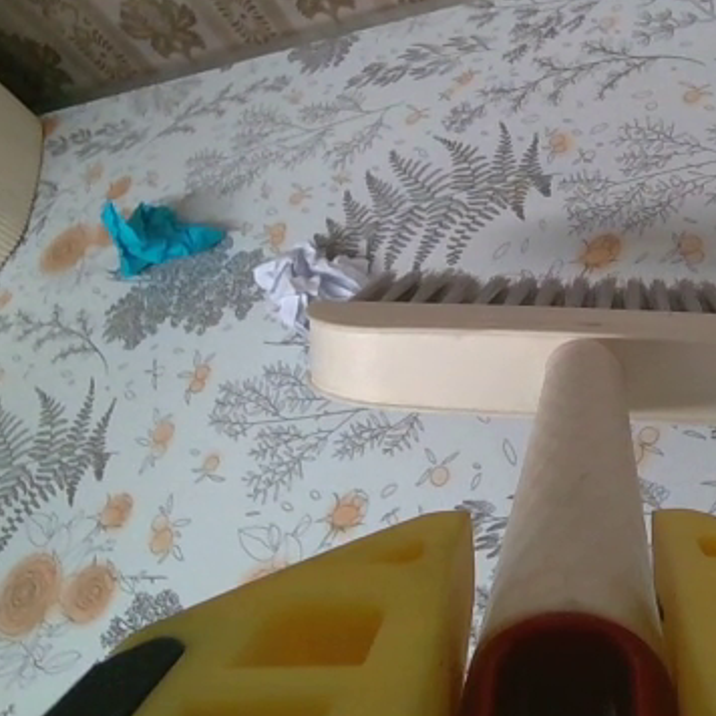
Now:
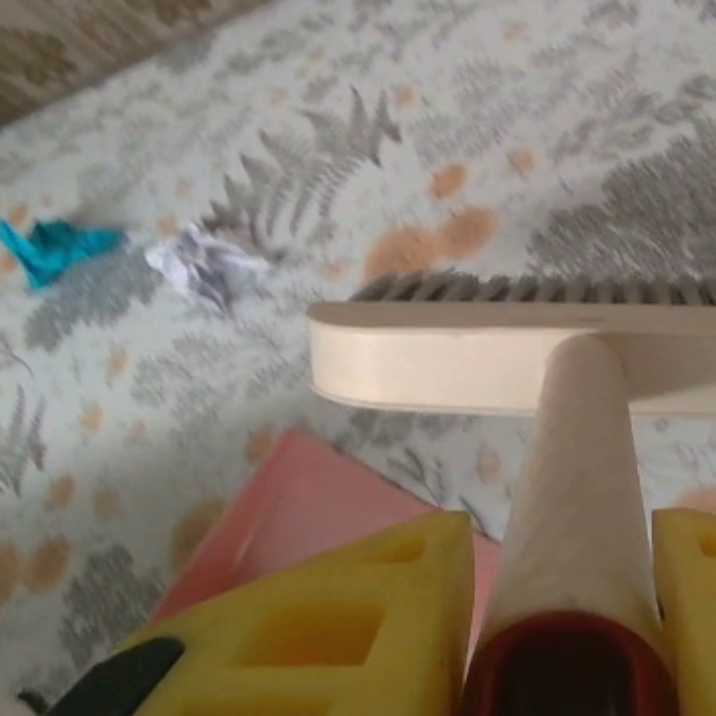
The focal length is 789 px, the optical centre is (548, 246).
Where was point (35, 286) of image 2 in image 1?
[126, 273]
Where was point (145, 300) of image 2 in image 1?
[240, 314]
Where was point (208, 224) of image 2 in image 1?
[321, 245]
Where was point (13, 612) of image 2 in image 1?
[43, 639]
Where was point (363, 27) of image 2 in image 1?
[520, 58]
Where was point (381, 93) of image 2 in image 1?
[533, 136]
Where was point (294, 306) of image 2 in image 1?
hidden
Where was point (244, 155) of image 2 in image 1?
[370, 175]
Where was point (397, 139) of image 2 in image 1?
[546, 193]
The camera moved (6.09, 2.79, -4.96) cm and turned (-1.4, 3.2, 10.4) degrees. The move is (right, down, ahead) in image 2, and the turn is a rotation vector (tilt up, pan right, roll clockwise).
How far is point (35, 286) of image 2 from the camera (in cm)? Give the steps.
In image 1: (126, 273)
Lens distortion: too large to triangulate
Estimated depth: about 53.3 cm
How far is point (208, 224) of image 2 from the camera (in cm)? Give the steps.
In image 1: (321, 245)
Lens distortion: small
Corrected for the turn = (321, 245) rotated by (1.4, -3.2, -10.4) degrees = (275, 271)
Shift in x = 275 - 208 = 67 px
Pixels from centre = 275 - 548 = -273 px
Depth = (focal length * move right - pixels from centre * move ahead) / shift = (789 * 6.09 - (-273) * (-4.96)) / 67 = (4805.01 - 1354.08) / 67 = 3450.93 / 67 = 51.5 cm
